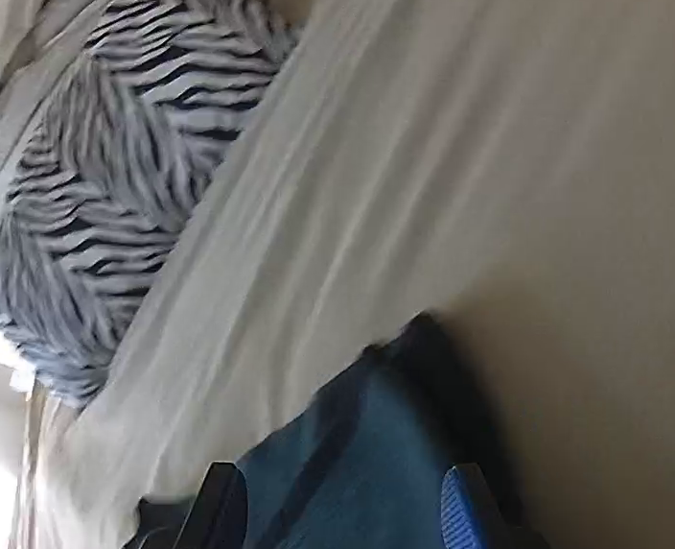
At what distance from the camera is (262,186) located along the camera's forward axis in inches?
15.45

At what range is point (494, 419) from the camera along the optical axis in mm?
154

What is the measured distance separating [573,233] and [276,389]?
161 mm

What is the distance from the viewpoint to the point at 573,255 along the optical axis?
152mm

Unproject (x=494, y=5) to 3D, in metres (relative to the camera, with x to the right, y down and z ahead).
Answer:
(0.065, -0.114, 0.224)

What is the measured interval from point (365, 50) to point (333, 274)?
140 millimetres

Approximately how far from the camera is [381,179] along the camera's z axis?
0.824ft

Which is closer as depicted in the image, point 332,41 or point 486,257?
point 486,257

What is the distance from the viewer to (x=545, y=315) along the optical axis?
154 mm

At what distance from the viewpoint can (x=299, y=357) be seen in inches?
10.29

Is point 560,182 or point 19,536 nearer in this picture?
point 560,182

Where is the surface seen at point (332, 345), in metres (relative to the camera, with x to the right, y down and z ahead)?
(-0.002, 0.029, 0.241)

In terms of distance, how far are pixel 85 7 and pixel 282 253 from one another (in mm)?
584

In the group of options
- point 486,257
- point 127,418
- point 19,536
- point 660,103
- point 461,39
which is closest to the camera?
point 660,103

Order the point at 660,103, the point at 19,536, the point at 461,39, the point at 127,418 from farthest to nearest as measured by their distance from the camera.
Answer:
the point at 19,536 > the point at 127,418 > the point at 461,39 > the point at 660,103

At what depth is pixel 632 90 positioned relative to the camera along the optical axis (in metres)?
0.15

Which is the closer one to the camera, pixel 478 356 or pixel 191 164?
pixel 478 356

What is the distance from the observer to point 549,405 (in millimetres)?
140

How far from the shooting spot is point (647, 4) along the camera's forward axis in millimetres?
153

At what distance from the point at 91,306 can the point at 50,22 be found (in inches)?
15.78

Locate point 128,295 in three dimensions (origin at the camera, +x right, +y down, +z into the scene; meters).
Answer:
(-0.236, 0.020, 0.635)

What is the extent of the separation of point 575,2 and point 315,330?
17.3cm

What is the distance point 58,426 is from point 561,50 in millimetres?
864
